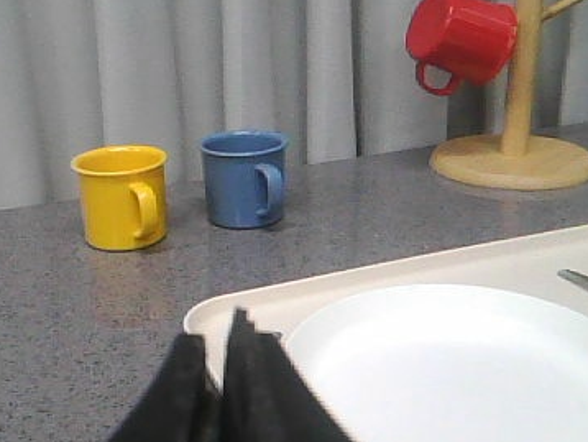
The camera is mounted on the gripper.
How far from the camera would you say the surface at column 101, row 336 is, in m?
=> 0.508 metres.
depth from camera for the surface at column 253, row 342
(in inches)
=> 4.6 inches.
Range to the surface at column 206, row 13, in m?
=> 0.774 metres.
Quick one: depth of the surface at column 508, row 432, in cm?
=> 40.7 centimetres.
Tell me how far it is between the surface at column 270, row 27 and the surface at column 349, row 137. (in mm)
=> 149 millimetres.
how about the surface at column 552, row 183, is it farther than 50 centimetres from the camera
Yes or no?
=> Yes.
